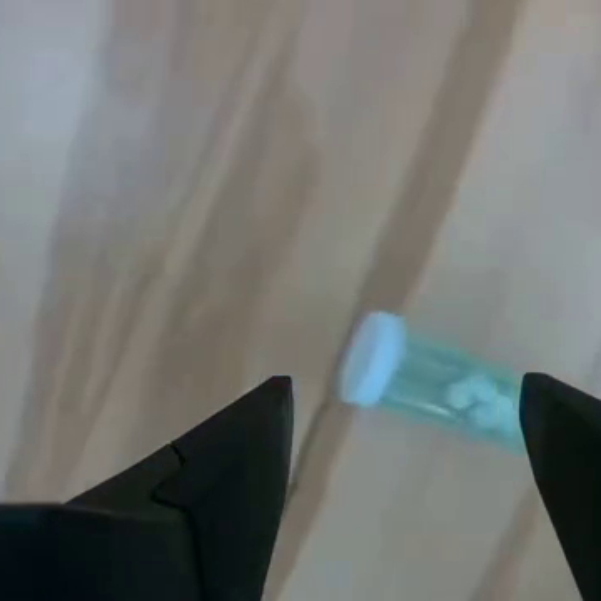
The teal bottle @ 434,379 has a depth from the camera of sixteen centimetres.
